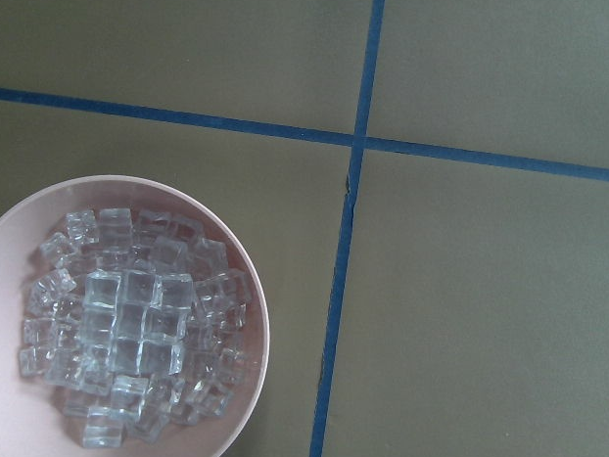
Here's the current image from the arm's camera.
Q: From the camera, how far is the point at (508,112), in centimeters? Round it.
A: Seen from the camera, the point at (508,112) lies at a depth of 38 cm.
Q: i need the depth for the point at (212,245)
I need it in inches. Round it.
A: Relative to the camera, the point at (212,245) sits at a depth of 13 in.
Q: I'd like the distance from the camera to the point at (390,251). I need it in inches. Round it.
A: The camera sees the point at (390,251) at a depth of 15 in.
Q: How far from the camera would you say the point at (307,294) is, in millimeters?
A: The camera is separated from the point at (307,294) by 377 mm.
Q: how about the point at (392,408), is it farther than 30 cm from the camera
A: yes
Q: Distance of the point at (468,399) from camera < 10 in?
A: no
